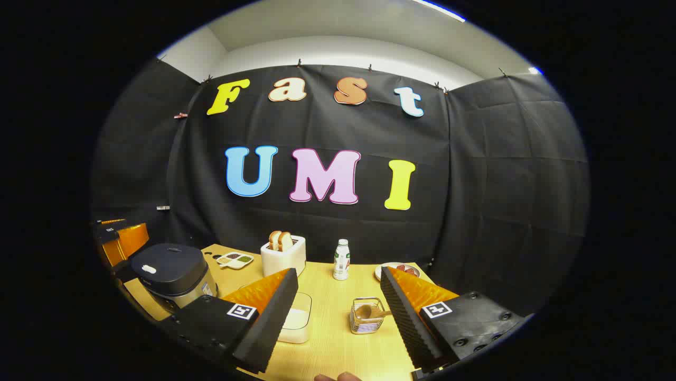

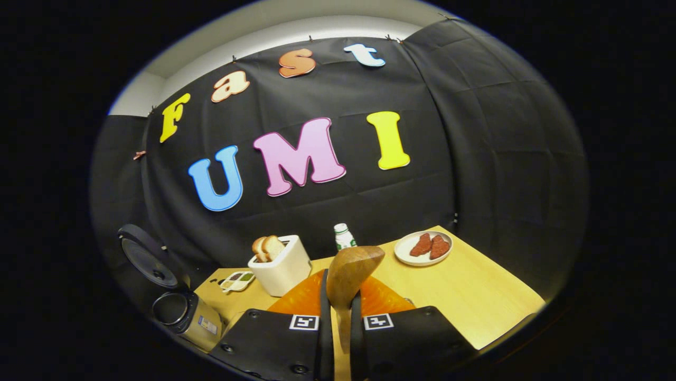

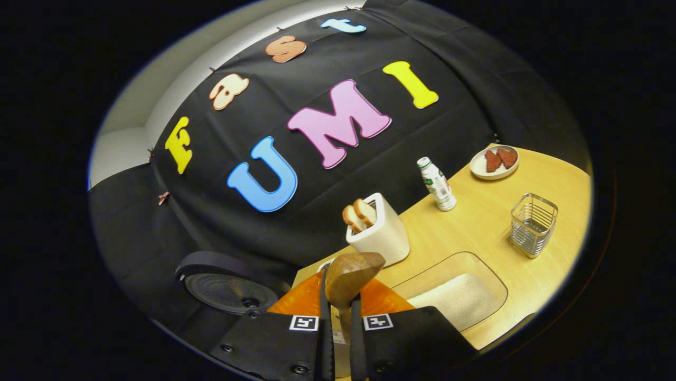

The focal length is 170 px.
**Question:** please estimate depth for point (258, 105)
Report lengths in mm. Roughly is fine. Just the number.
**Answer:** 615

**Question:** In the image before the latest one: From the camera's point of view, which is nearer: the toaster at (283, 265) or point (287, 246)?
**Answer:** toaster at (283, 265)

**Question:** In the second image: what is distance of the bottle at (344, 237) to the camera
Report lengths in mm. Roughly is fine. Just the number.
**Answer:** 485

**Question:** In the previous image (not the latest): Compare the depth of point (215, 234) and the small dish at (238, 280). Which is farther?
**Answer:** point (215, 234)

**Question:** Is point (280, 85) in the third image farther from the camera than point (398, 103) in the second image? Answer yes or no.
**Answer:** no

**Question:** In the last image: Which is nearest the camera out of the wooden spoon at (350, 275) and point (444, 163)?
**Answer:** wooden spoon at (350, 275)

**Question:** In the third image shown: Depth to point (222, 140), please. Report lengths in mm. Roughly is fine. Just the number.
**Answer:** 643

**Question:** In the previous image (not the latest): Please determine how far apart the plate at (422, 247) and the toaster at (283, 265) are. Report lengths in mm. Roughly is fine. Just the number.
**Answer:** 448

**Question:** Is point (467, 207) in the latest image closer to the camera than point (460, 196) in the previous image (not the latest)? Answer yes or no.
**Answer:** yes

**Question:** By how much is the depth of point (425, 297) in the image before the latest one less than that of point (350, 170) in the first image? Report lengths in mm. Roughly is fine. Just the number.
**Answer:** 602

